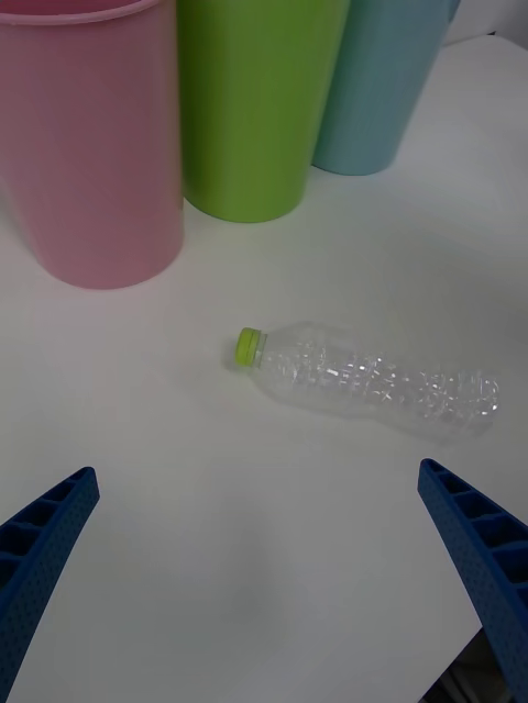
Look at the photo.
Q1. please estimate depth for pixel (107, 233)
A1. Roughly 351 millimeters.

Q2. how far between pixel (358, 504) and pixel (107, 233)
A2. Roughly 290 millimeters in a straight line.

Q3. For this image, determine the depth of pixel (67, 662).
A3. Close to 254 millimeters.

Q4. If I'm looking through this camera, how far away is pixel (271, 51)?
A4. The depth is 326 millimeters.

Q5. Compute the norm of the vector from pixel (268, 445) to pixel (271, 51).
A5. I get 304 millimeters.

